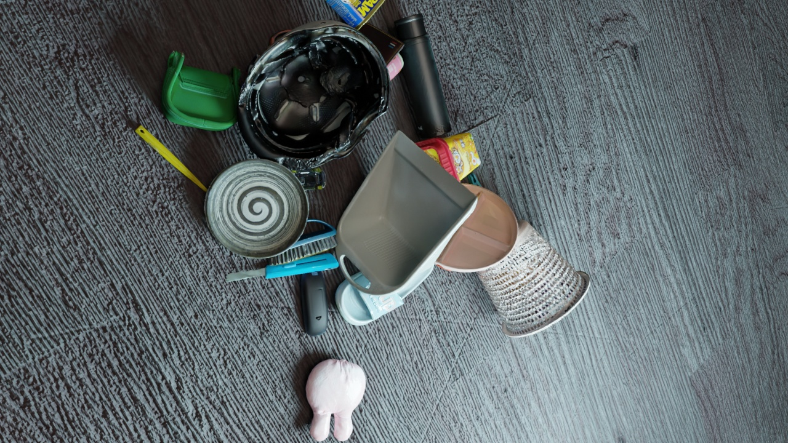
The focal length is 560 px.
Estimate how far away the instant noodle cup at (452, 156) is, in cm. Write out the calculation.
Edge pixels: (419, 141), (462, 179)
Physical size across the view ~ 12.2 cm
Size in the image = sqrt((462 - 419)**2 + (179 - 141)**2) = 57 px
Depth = focal length * physical size / size in the image = 560 * 12.2 / 57 = 119.9 cm
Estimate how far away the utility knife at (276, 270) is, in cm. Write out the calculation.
Edge pixels: (226, 281), (336, 260)
Physical size across the view ~ 21.0 cm
Size in the image = sqrt((336 - 226)**2 + (281 - 260)**2) = 112 px
Depth = focal length * physical size / size in the image = 560 * 21.0 / 112 = 105.0 cm
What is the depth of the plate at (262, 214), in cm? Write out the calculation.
Edge pixels: (204, 208), (308, 208)
Physical size across the view ~ 18.5 cm
Size in the image = 308 - 204 = 104 px
Depth = focal length * physical size / size in the image = 560 * 18.5 / 104 = 99.6 cm
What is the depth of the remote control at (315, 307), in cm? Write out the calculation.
Edge pixels: (311, 272), (317, 335)
Physical size across the view ~ 12.2 cm
Size in the image = sqrt((317 - 311)**2 + (335 - 272)**2) = 63 px
Depth = focal length * physical size / size in the image = 560 * 12.2 / 63 = 108.4 cm
